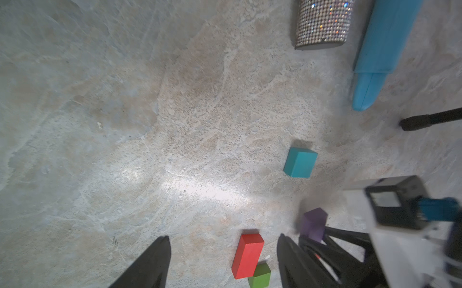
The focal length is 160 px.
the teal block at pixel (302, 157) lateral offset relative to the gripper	8.7 cm right.
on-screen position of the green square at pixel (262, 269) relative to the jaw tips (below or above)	Below.
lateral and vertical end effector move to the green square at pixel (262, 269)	5.6 cm right, 16.7 cm down.
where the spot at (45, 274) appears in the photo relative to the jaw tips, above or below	Below.
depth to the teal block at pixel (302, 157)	18.0 cm.
